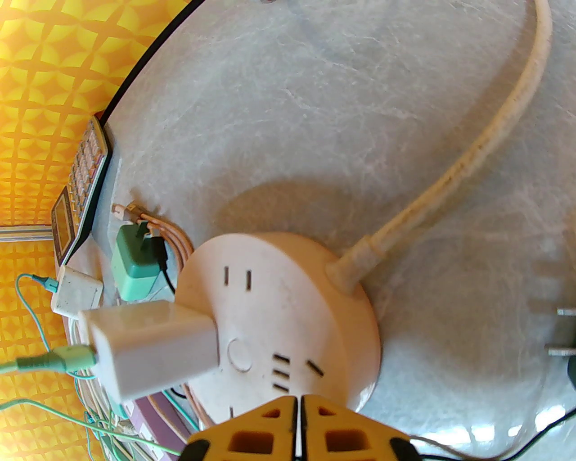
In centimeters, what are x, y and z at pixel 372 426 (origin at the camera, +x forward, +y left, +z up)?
(6.7, -2.2, -4.7)

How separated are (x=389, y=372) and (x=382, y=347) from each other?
0.038 ft

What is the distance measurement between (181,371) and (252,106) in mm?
136

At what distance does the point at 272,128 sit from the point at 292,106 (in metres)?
0.01

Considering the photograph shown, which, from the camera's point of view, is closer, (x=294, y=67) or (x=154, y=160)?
(x=294, y=67)

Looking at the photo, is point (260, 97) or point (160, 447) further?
point (160, 447)

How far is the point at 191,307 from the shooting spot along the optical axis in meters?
0.14

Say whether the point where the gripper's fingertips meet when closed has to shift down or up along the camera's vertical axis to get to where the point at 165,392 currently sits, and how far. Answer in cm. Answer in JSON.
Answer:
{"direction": "down", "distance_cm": 6.7}

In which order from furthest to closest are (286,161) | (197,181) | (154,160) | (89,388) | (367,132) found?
(89,388), (154,160), (197,181), (286,161), (367,132)

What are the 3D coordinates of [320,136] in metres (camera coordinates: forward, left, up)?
(0.126, -0.013, 0.049)

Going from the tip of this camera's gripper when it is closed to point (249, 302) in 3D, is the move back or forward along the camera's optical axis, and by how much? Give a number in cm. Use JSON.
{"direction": "forward", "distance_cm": 2.4}

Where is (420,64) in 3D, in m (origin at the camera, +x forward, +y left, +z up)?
(0.097, -0.053, 0.074)

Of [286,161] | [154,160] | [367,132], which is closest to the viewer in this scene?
[367,132]

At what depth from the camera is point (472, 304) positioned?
0.297 ft

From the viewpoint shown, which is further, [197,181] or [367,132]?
[197,181]

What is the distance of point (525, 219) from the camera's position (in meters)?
0.08

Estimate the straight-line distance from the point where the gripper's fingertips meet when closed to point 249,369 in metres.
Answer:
0.03

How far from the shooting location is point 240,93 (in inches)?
6.15

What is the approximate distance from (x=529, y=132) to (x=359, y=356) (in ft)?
0.34

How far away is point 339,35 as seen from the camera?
117 mm

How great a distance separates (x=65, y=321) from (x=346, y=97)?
2.419ft

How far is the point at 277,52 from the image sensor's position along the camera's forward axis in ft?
0.46

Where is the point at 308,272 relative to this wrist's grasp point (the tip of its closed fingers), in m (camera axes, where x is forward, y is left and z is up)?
(0.010, -0.004, 0.041)

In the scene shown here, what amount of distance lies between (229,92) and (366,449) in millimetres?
184

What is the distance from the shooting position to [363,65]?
11.2 centimetres

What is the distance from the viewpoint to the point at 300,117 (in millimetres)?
132

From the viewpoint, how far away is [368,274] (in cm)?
11.5
